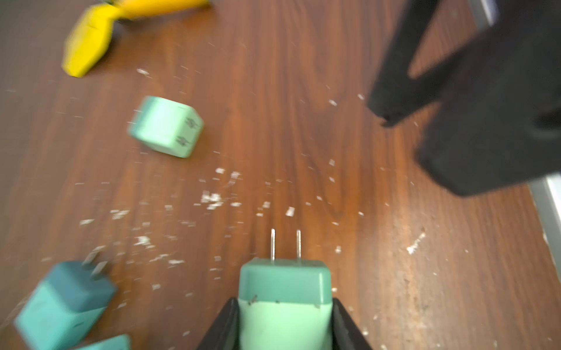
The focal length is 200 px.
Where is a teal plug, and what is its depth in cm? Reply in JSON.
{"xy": [285, 299], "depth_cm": 8.1}
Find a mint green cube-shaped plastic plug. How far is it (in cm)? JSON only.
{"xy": [168, 125], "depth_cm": 16.3}
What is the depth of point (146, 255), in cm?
16.2
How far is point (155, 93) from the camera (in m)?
0.212
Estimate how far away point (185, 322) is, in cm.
14.2
